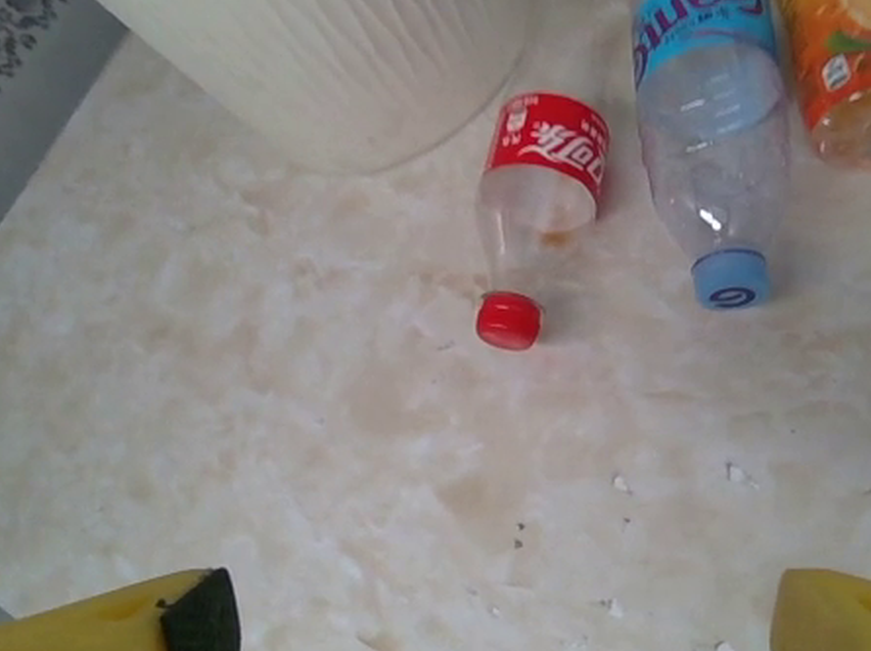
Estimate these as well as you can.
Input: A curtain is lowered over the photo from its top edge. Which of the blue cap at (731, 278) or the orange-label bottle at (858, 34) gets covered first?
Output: the orange-label bottle
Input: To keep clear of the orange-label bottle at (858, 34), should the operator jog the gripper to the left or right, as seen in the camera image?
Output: left
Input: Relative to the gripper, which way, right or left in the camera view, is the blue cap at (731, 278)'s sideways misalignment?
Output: right
